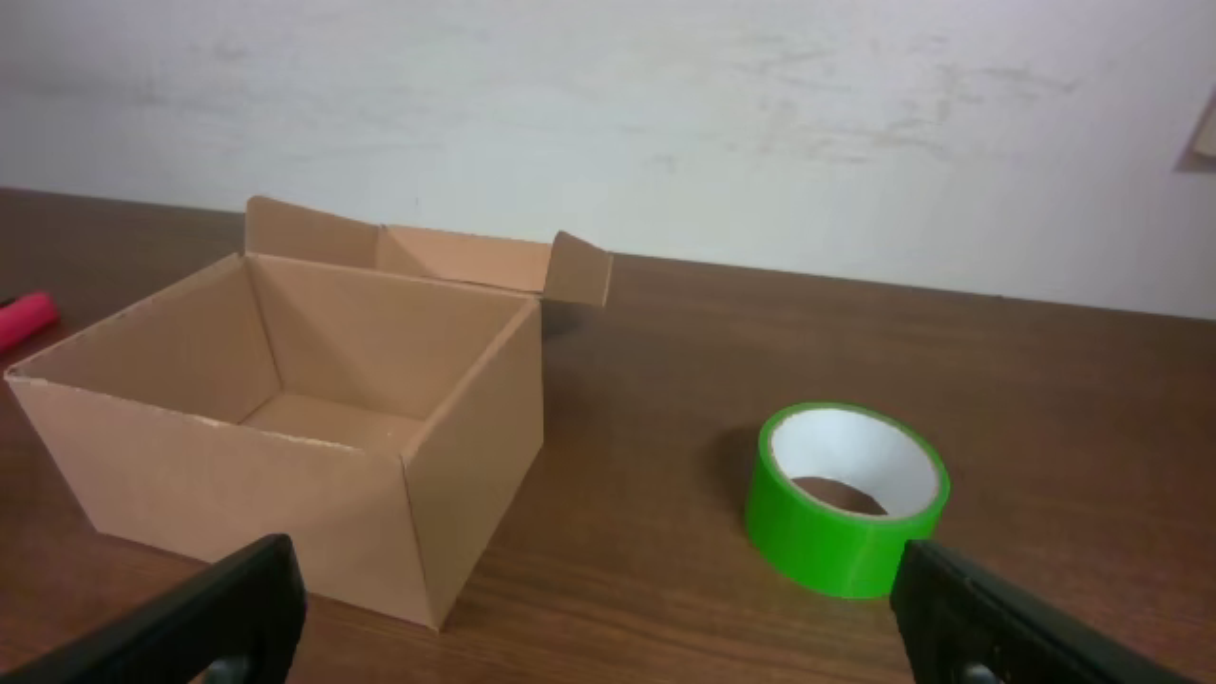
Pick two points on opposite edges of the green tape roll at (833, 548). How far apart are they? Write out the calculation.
Actual size ≈ 10.0 cm
Edges: (801, 584), (877, 412)
Size in pixels = √((877 - 801)² + (584 - 412)²) = 188 px
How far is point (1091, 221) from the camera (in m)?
0.533
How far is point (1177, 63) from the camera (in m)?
0.465
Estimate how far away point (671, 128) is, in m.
0.571
